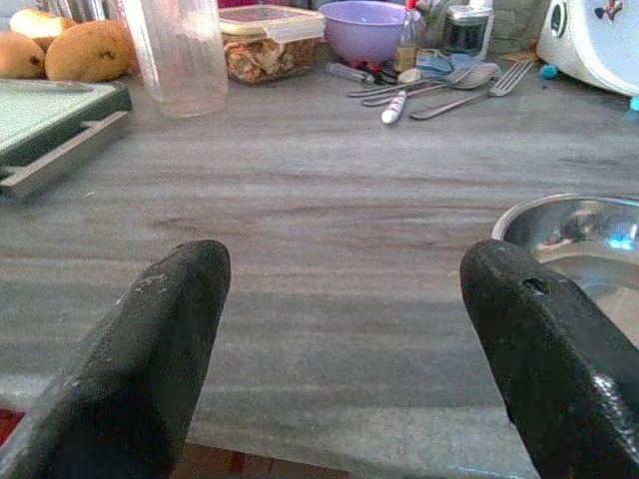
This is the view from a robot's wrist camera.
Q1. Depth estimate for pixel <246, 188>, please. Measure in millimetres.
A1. The camera is 267 mm from pixel <246, 188>.

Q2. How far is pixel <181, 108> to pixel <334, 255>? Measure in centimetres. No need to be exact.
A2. Around 24 cm, point to point.

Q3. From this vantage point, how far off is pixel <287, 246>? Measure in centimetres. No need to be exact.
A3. Pixel <287, 246> sits about 22 cm away.

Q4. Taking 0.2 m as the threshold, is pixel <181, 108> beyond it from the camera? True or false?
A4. True.

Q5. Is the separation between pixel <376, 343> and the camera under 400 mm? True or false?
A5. True.

